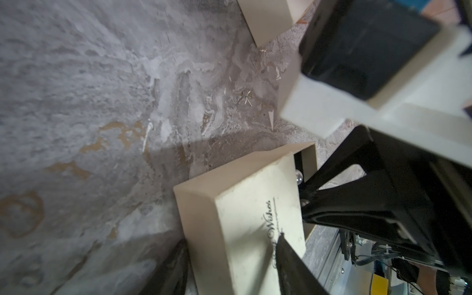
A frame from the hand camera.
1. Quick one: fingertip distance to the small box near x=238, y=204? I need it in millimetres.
31
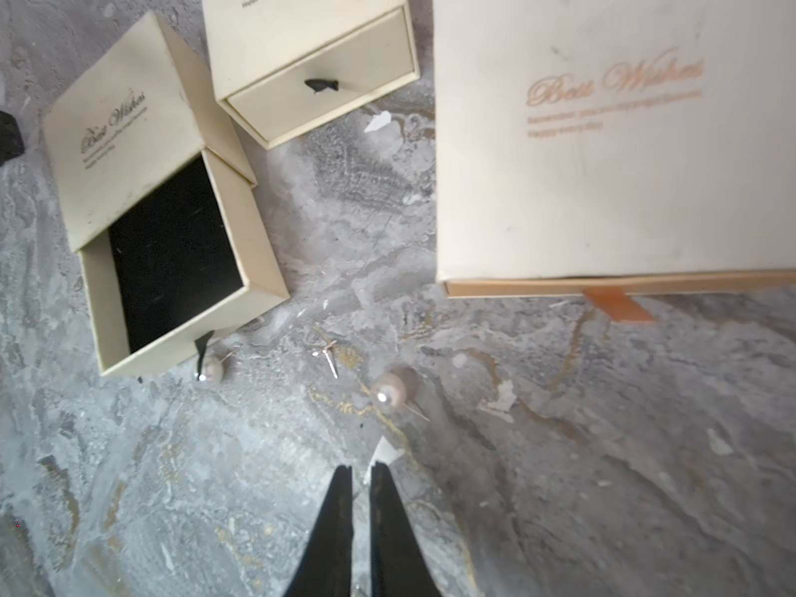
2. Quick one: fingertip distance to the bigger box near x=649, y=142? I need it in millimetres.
114
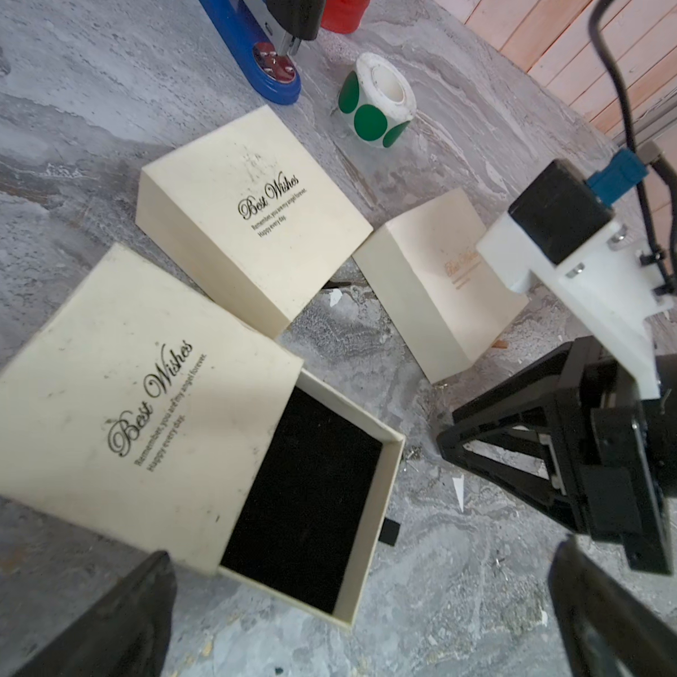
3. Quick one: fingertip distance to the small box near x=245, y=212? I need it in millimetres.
134
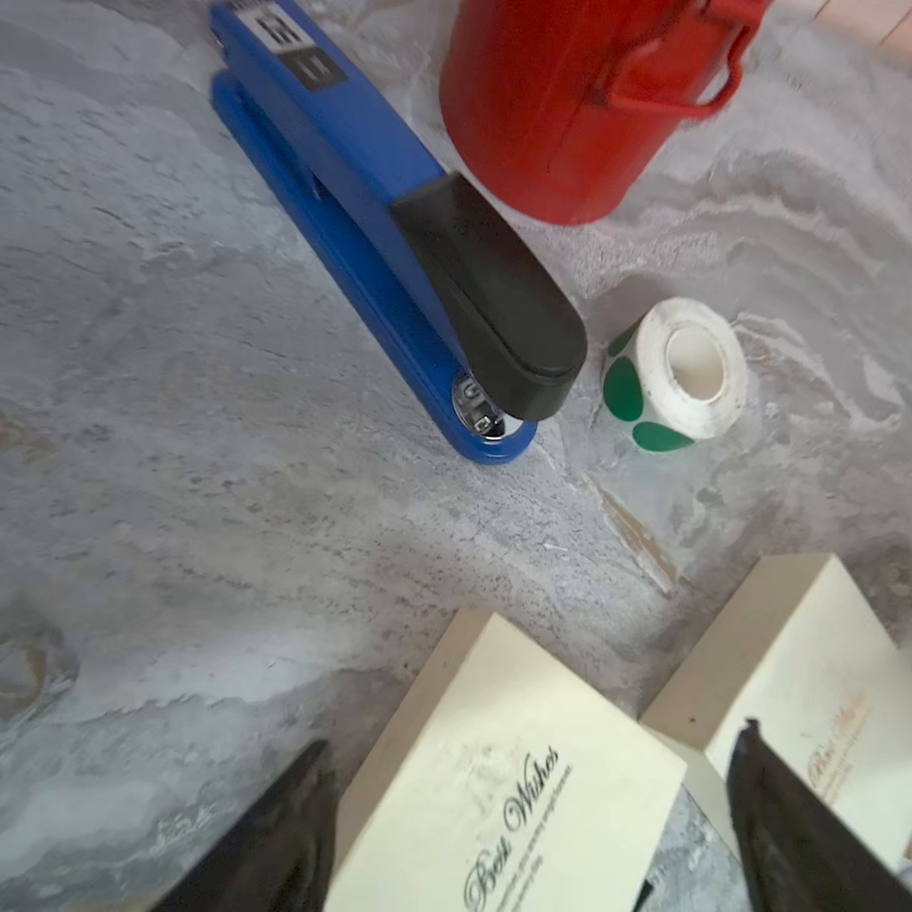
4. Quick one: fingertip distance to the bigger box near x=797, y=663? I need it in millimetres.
127
